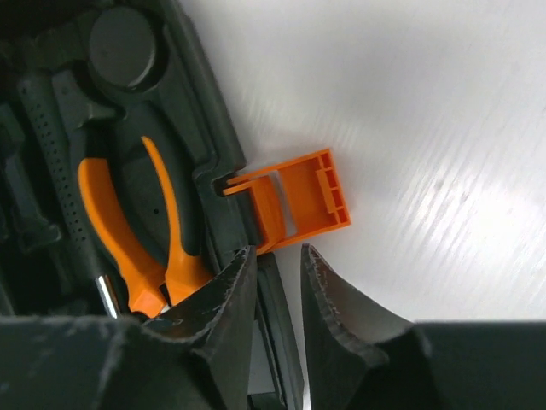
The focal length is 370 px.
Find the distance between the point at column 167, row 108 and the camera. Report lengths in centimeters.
~16.2 cm
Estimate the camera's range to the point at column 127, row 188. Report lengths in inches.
~7.0 in
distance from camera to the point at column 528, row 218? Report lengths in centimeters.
~14.9 cm
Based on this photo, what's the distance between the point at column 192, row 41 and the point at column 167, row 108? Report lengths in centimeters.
~3.1 cm
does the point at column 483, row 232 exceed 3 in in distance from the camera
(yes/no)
yes
